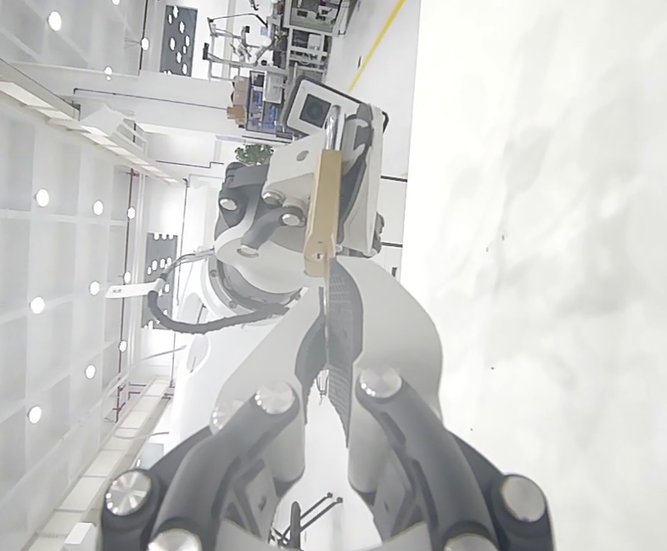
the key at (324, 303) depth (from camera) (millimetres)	143
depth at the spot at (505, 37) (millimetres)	353
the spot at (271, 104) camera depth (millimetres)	5727
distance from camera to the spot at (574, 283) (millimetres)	270
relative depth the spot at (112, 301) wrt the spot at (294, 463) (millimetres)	6318
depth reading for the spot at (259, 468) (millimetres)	95
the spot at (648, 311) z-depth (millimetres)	219
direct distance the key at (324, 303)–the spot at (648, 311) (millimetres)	187
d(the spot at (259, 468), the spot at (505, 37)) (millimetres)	396
